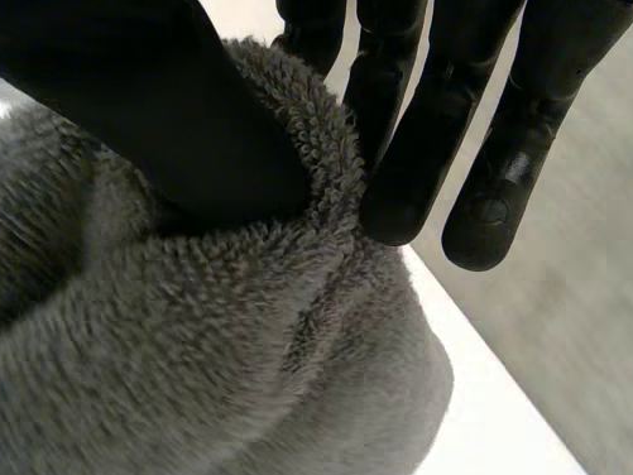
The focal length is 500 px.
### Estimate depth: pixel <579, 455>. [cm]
About 54.2 cm from the camera.

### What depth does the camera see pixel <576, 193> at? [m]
Looks like 0.586 m.

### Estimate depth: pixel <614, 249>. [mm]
Around 553 mm.

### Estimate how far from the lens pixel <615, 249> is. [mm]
About 552 mm from the camera.

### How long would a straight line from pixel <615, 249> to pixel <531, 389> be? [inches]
That's roughly 7.5 in.

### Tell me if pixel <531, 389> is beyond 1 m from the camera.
No.

